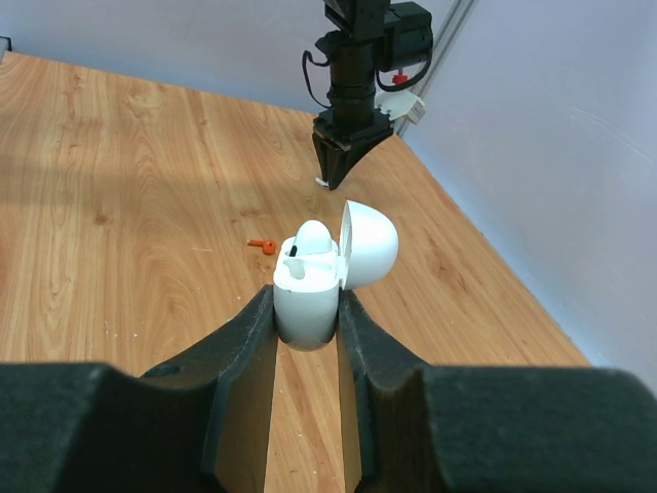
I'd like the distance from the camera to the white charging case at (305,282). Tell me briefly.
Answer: Roughly 12.0cm from the viewpoint.
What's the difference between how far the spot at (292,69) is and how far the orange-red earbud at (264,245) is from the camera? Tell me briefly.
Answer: About 29.5cm further away.
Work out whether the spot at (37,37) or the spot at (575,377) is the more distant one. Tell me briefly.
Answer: The farther one is the spot at (37,37).
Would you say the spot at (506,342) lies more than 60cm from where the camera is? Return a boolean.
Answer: false
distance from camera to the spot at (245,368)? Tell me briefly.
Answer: I'd say 8.1cm.
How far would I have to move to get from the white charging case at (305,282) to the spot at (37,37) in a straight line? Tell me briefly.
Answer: About 70.3cm, straight-line.
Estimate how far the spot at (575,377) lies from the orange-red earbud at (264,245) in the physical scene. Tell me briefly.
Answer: Around 43.9cm.
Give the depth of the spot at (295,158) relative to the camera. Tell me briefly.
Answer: Close to 64.9cm.
